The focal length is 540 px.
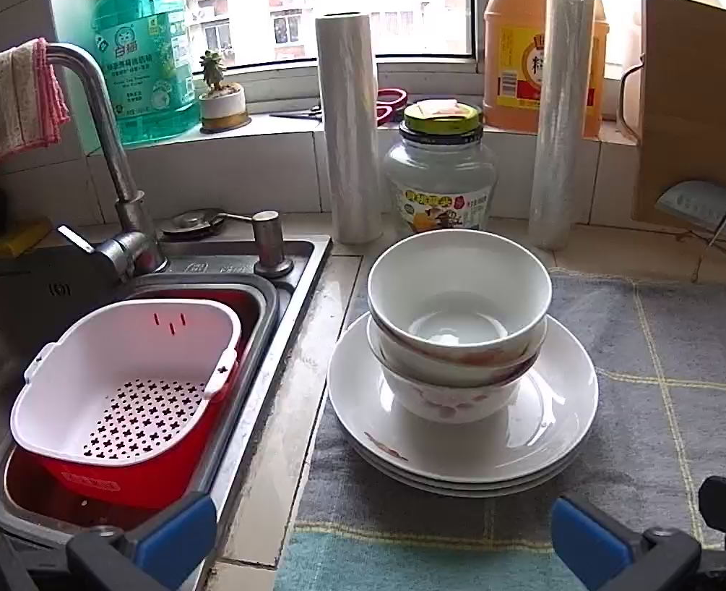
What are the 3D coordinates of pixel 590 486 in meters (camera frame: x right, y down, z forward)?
(0.151, 0.123, 0.317)

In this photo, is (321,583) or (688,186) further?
(688,186)

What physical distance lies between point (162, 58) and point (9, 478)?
0.520 meters

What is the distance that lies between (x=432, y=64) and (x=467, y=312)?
0.441 metres

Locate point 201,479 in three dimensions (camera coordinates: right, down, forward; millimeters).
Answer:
(-116, 127, 354)

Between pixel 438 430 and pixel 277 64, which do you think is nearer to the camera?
pixel 438 430

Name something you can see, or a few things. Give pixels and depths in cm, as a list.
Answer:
- jar (440, 173): 51.0 cm
- plates (462, 442): 33.0 cm
- red tub (116, 481): 36.4 cm
- white basket (122, 385): 52.9 cm
- tap (102, 124): 49.8 cm
- cloth (3, 102): 41.7 cm

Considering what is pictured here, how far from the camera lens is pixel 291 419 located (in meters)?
0.391

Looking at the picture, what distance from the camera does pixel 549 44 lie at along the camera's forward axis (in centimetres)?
46.2

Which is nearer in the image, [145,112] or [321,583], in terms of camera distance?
[321,583]

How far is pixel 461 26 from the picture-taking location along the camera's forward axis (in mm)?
658

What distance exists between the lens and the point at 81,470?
0.362 meters

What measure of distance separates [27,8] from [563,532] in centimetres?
79.8

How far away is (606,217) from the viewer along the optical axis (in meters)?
0.610

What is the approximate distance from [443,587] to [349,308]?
28.1cm

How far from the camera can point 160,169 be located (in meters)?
0.672

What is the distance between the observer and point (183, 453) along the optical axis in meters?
0.366

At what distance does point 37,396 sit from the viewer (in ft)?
1.416
